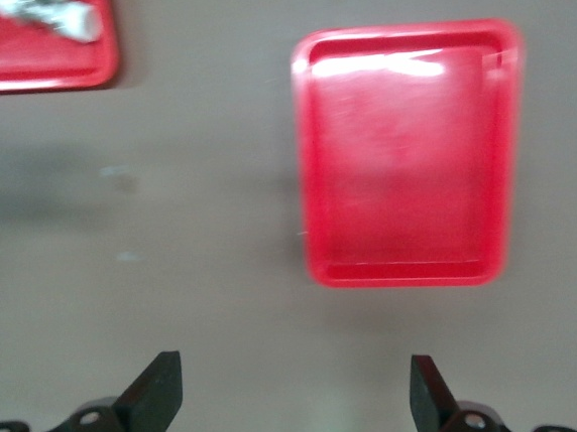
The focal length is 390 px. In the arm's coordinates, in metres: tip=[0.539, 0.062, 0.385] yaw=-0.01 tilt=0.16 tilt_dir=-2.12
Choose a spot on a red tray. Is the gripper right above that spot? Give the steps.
Red tray: pixel (407, 108)
Spot straight below the gripper: (337, 194)
Gap right in the image ≈ 0.091 m
Gap up in the image ≈ 0.113 m
Image right, in the arm's axes = (cos(yaw), sin(yaw)) = (cos(-0.01), sin(-0.01)) = (1.000, -0.010)
Image up, in the arm's axes = (-sin(yaw), cos(yaw)) = (0.010, 1.000)
Move = gap right × image right + gap up × image up = 0.091 × (1.000, -0.010) + 0.113 × (0.010, 1.000) = (0.092, 0.112) m
Target = tip + move = (0.539, 0.062) + (0.092, 0.112) = (0.631, 0.174) m
Length of the move = √(0.092² + 0.112²) = 0.145 m
Lined up (within 0.02 m)? 0.145 ≥ 0.02, so no
